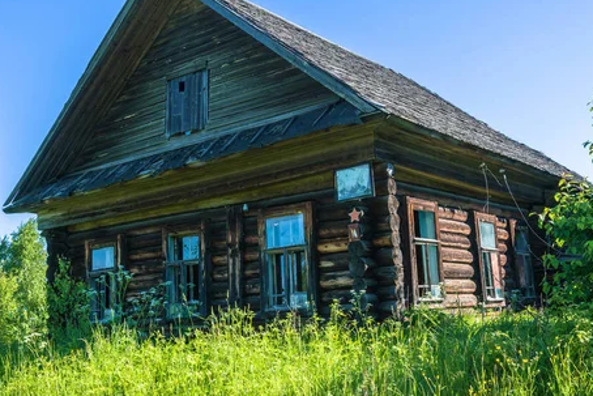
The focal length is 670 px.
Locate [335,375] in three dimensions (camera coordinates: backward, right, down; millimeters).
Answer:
(-6084, 342, 1584)

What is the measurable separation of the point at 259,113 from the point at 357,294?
391 centimetres

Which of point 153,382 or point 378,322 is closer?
point 153,382

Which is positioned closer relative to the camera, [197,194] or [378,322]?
[378,322]

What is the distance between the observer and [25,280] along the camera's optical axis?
1720 inches

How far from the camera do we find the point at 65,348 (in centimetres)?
887

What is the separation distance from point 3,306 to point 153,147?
28393mm

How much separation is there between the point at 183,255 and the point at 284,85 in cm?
366

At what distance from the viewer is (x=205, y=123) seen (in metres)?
12.4

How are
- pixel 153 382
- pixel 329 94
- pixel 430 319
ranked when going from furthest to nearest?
pixel 329 94 → pixel 430 319 → pixel 153 382

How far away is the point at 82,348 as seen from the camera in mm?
8822

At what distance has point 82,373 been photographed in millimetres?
7218

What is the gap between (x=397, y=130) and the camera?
10044 millimetres

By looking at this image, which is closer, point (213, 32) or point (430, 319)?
point (430, 319)

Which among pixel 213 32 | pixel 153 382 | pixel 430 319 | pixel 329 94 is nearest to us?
pixel 153 382

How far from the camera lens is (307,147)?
10.5 meters

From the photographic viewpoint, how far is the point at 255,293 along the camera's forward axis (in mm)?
11202

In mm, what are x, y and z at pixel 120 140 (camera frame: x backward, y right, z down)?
(-13902, -3661, -1198)

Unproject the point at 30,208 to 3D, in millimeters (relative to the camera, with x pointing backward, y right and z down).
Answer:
(-14379, -5748, 226)

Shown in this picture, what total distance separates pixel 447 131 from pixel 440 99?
6.14 m

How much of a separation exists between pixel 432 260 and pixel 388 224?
1733 mm

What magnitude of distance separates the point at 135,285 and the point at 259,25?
5.51 m

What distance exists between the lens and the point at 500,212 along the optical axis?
13.6 meters
